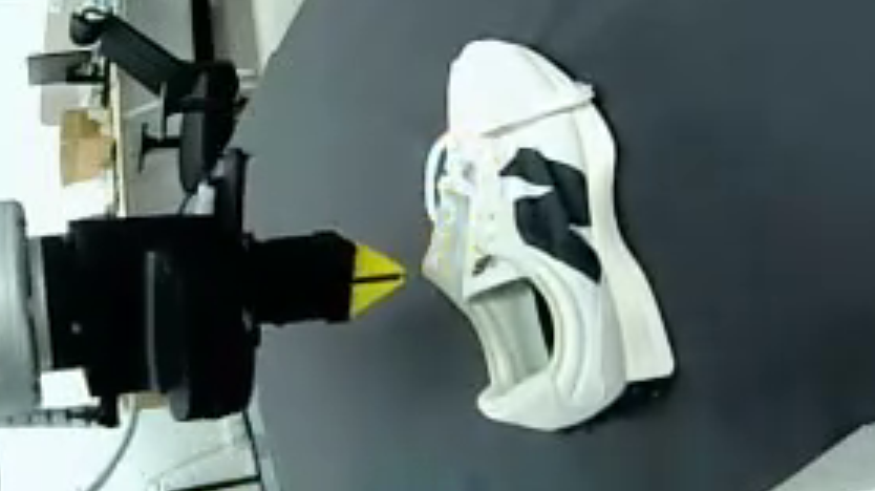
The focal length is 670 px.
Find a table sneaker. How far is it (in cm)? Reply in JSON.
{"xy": [549, 281], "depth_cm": 39.4}
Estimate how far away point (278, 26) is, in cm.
300.5
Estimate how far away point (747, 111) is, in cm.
35.7
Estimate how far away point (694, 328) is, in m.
0.399
